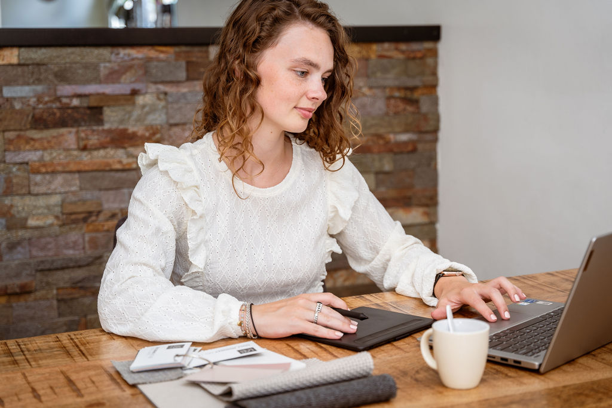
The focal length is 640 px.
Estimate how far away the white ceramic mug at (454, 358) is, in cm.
86.6
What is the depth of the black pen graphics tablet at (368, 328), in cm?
112.4
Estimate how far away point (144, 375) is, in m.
0.938
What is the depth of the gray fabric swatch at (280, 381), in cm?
85.1
